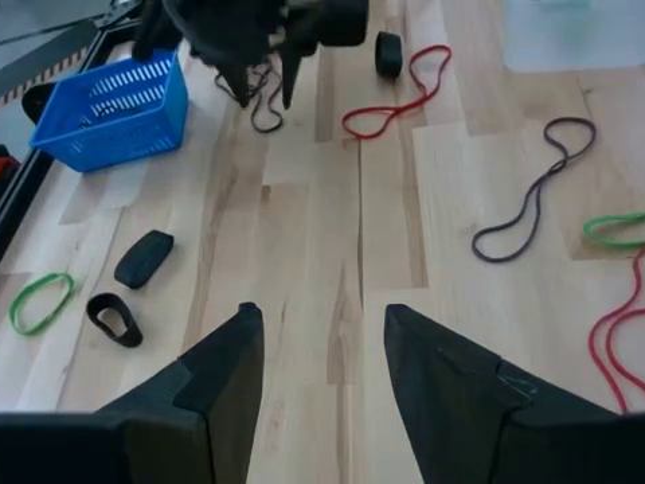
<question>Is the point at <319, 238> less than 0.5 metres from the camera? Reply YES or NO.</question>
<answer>YES</answer>
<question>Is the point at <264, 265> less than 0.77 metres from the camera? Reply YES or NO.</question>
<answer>YES</answer>
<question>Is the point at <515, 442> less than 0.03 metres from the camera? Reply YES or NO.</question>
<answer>NO</answer>
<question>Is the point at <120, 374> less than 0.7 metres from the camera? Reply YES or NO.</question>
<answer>YES</answer>
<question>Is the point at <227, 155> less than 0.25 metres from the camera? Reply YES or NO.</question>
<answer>NO</answer>
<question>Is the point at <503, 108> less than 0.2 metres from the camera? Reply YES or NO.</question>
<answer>NO</answer>
